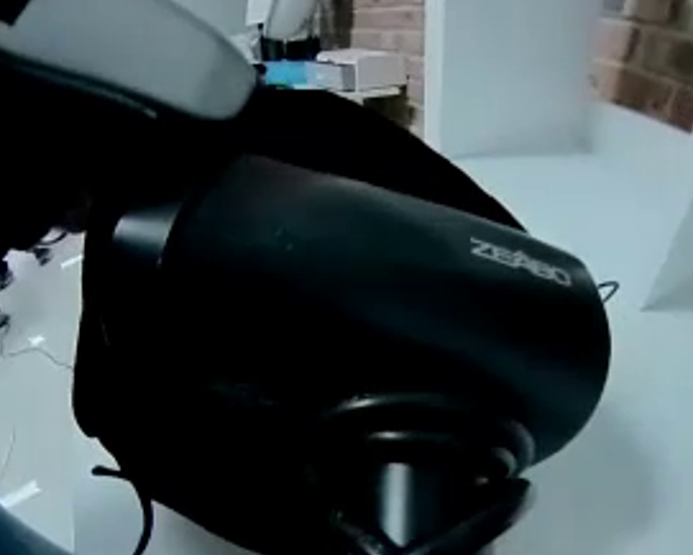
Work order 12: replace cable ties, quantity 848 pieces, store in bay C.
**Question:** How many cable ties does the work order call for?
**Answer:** The work order calls for 848 pieces.

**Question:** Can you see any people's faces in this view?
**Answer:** No, none visible

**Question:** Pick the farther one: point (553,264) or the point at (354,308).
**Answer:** Looking at point (553,264) and the point at (354,308), the one further back is point (553,264).

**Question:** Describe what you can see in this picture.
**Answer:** A large black cylindrical object with pale lettering fills much of the view, with white surfaces, a brick wall and some boxes behind it.

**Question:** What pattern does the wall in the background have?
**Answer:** Reddish-brown brickwork

